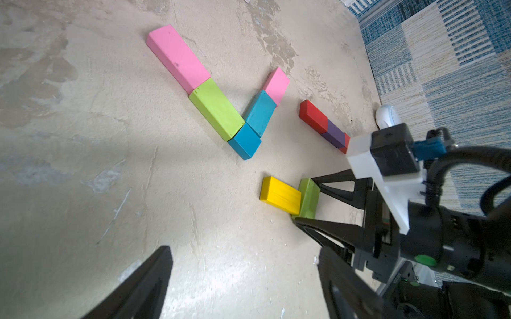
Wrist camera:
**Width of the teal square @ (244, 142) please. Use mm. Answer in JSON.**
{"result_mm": 31}

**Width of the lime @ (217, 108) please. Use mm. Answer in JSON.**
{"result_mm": 31}

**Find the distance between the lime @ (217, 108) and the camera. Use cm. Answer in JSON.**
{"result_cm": 18.8}

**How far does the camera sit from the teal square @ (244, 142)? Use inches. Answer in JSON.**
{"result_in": 7.9}

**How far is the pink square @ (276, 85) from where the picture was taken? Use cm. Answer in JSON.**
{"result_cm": 26.1}

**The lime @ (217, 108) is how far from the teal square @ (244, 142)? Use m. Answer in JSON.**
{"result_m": 0.045}

